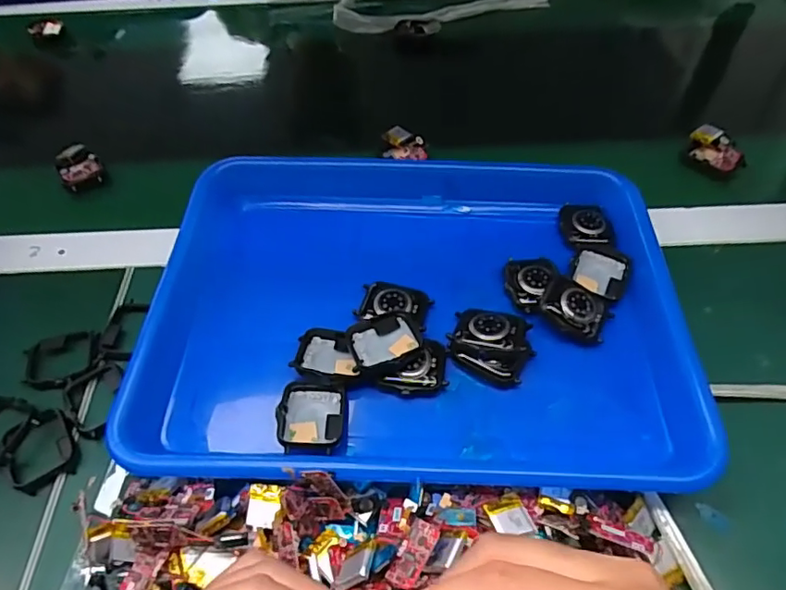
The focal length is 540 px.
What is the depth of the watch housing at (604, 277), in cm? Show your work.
Endpoints: (574, 258), (627, 282)
Real size: about 4.0 cm
Apparent size = sqrt((627 - 574)^2 + (282 - 258)^2) = 58 px
Depth = focal length * real size / apparent size = 540 * 4.0 / 58 = 37.2 cm
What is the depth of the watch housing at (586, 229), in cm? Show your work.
Endpoints: (558, 227), (612, 227)
Real size: about 3.9 cm
Apparent size = 612 - 558 = 54 px
Depth = focal length * real size / apparent size = 540 * 3.9 / 54 = 39.0 cm
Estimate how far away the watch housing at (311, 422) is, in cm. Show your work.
Endpoints: (311, 381), (311, 454)
Real size: about 4.1 cm
Apparent size = 454 - 381 = 73 px
Depth = focal length * real size / apparent size = 540 * 4.1 / 73 = 30.3 cm
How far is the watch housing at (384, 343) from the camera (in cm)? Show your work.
Endpoints: (351, 351), (421, 332)
Real size: about 4.4 cm
Apparent size = sqrt((421 - 351)^2 + (351 - 332)^2) = 73 px
Depth = focal length * real size / apparent size = 540 * 4.4 / 73 = 32.5 cm
